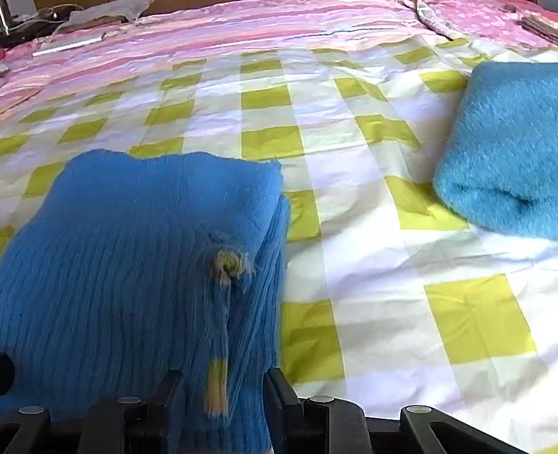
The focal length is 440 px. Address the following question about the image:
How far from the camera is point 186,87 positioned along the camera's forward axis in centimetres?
56.5

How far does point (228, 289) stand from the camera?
192 millimetres

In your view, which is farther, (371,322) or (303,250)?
(303,250)

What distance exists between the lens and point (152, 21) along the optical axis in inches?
47.04

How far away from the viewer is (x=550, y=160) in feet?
0.759

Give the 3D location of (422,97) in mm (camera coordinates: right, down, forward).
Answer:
(164, -147, 471)

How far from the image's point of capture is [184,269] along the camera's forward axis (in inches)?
7.70

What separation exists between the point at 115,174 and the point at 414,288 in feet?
0.751

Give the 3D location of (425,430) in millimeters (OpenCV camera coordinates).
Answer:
(30, 39, 78)

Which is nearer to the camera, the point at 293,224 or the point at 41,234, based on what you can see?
the point at 41,234

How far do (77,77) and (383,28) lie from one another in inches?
23.78

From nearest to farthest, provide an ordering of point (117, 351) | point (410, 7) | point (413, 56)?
point (117, 351) → point (413, 56) → point (410, 7)

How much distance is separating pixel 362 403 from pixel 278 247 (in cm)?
9.6

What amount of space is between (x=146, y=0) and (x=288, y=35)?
1.110m

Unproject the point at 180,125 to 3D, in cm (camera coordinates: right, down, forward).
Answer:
(-10.5, -11.2, 46.7)

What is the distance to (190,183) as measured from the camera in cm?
28.9

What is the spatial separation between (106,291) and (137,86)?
499mm

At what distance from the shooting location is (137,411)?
88 mm

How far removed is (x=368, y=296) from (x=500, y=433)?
110mm

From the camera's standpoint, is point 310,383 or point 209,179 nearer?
point 310,383

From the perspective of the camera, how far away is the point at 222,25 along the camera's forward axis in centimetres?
93.9

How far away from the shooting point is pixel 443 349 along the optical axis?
21.7 cm

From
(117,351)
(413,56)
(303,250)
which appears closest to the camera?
(117,351)
